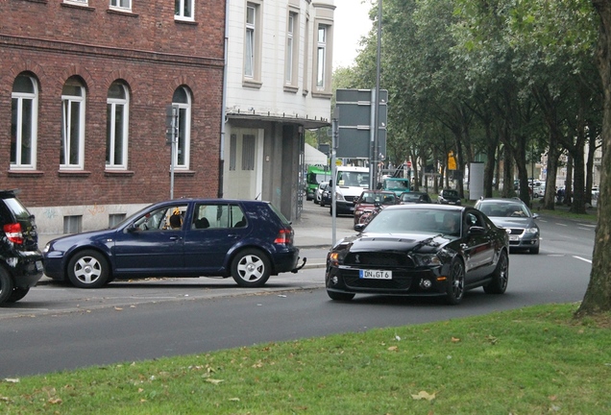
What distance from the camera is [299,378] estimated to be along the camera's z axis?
26.0ft

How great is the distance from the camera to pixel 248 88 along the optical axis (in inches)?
1347

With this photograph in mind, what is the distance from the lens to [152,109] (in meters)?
30.4

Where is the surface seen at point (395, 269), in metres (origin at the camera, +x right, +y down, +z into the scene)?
(1.25, 0.86, 14.93)

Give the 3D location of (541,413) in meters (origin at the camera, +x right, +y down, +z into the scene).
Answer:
(1.49, 1.30, 6.77)

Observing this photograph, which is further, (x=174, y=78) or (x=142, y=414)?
(x=174, y=78)

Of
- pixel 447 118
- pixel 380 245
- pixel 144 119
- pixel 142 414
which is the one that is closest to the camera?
pixel 142 414

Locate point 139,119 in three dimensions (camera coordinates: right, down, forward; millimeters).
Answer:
(-4639, -2461, 30109)

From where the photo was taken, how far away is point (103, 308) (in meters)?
14.1

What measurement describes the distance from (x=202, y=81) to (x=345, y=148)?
8.03 meters

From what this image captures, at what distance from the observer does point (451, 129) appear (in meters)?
76.4

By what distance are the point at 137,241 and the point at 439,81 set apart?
4635 centimetres

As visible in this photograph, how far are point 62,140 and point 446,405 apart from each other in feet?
74.1

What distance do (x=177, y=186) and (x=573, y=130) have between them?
1486 inches

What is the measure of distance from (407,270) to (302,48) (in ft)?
77.8

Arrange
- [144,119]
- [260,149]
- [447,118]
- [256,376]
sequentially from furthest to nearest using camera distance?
1. [447,118]
2. [260,149]
3. [144,119]
4. [256,376]

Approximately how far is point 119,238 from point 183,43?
14.7 m

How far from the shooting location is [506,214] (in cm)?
3022

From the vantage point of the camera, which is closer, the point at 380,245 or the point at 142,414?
the point at 142,414

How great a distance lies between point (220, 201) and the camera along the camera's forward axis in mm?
17797

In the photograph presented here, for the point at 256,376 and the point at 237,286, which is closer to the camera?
the point at 256,376

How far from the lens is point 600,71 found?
11531 millimetres

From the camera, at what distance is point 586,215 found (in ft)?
193
